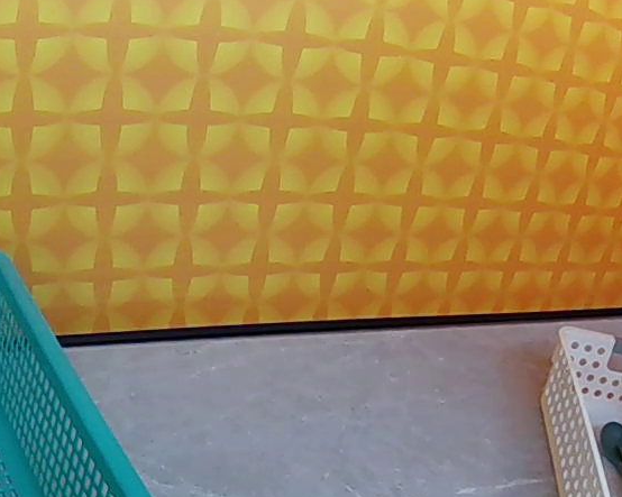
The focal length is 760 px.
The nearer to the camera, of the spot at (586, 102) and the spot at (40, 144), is the spot at (40, 144).
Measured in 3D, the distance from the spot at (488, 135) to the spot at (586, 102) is 13.1 cm.
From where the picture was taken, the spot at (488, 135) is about 75.4 cm away.
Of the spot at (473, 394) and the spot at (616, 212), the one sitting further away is the spot at (616, 212).
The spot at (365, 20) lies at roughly 65.3 cm from the camera.
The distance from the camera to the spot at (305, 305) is 77.5 cm.
